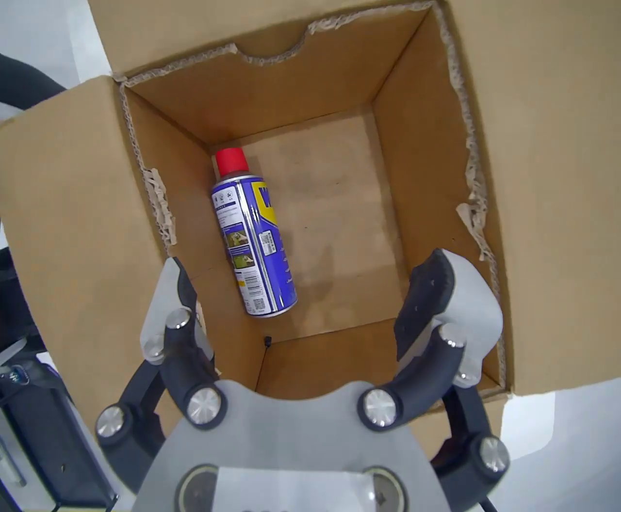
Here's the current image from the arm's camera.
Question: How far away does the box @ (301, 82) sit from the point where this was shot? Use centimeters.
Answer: approx. 20.3 cm

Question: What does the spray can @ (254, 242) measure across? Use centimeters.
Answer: approx. 6.1 cm

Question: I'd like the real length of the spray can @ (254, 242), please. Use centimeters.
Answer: approx. 19.2 cm

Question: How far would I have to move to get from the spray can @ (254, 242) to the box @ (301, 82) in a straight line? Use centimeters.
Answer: approx. 15.9 cm

